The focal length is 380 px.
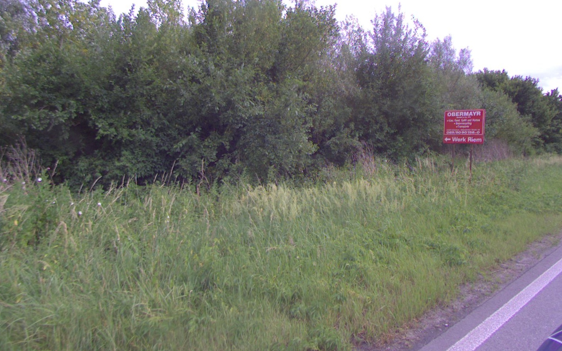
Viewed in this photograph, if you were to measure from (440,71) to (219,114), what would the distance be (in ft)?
40.4

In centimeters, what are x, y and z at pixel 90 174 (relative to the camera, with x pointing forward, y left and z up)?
(1009, 523, 2)

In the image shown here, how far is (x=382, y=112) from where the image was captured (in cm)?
1756

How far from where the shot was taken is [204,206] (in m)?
7.15

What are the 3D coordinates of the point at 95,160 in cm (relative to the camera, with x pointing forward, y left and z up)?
(1021, 516, 40)

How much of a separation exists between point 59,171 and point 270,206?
276 inches

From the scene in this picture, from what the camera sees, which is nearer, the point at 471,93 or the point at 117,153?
the point at 117,153

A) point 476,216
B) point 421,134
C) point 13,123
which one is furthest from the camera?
point 421,134

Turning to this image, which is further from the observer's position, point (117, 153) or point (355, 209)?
point (117, 153)

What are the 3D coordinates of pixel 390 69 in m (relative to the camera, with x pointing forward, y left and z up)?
(16.87, -4.82, 4.53)

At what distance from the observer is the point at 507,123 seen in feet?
89.8

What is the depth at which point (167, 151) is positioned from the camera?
34.7 ft

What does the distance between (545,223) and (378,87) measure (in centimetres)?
1067

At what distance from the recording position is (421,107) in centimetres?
1611

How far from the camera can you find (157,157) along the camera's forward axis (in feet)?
34.7

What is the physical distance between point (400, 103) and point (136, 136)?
11.2 m

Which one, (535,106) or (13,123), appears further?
(535,106)

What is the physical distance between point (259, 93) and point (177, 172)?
344 centimetres

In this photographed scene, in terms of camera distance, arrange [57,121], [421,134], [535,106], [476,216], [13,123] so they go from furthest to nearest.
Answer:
[535,106] > [421,134] > [13,123] > [57,121] > [476,216]

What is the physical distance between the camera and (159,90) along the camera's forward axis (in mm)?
11328

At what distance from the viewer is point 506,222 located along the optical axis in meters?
7.54

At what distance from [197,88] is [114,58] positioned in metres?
2.30

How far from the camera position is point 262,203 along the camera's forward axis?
6.17 m
